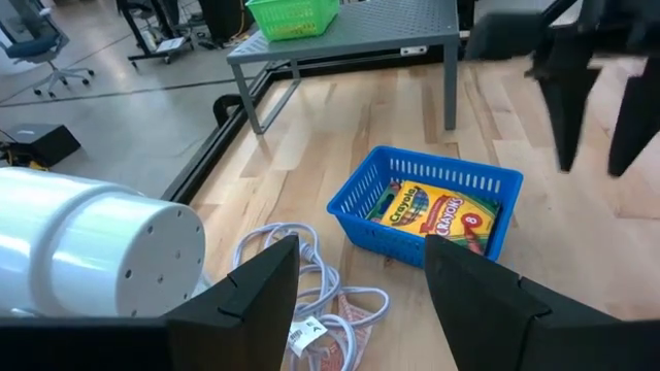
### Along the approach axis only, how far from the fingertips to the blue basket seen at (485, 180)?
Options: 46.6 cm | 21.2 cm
21.2 cm

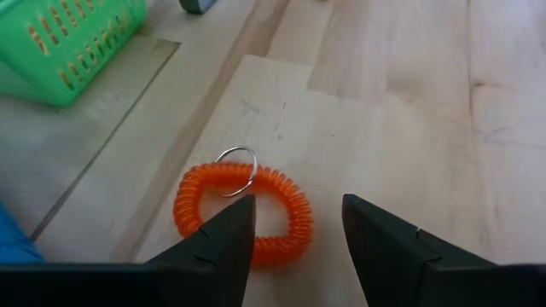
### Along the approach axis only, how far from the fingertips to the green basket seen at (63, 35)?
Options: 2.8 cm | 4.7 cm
4.7 cm

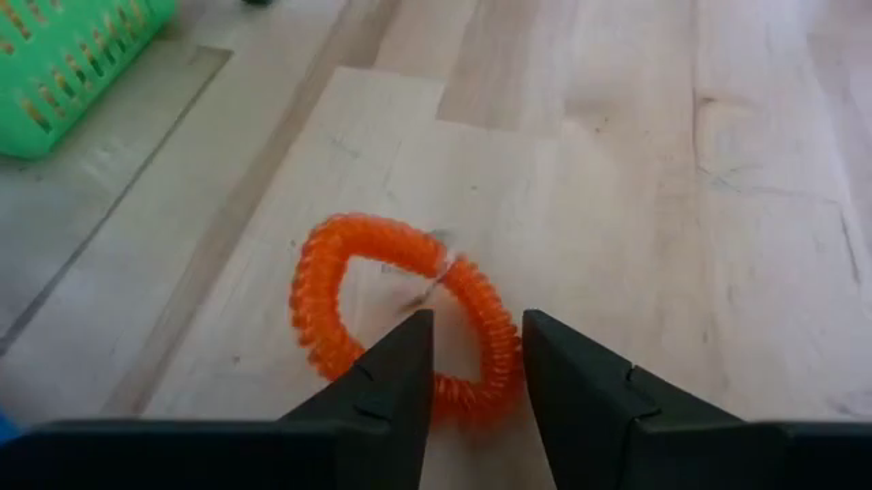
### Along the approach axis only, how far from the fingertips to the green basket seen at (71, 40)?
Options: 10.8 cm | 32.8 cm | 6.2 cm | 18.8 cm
6.2 cm

